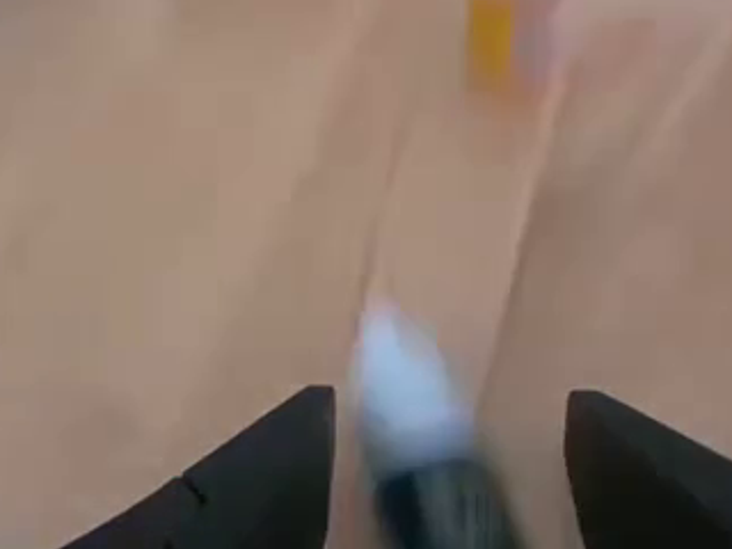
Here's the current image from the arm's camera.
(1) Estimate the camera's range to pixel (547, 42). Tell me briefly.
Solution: Pixel (547, 42) has a depth from the camera of 0.157 metres.
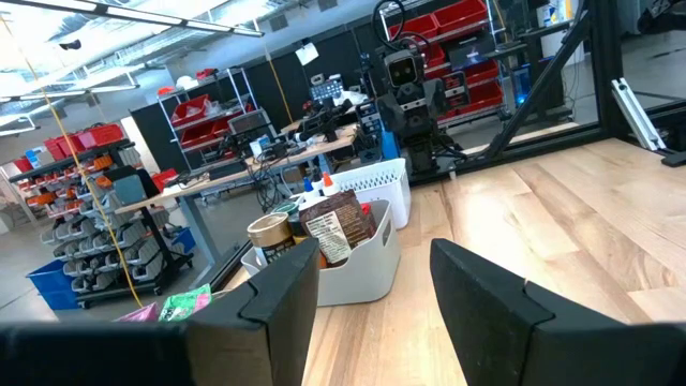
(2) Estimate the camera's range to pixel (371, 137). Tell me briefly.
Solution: Pixel (371, 137) has a depth from the camera of 2.344 metres.
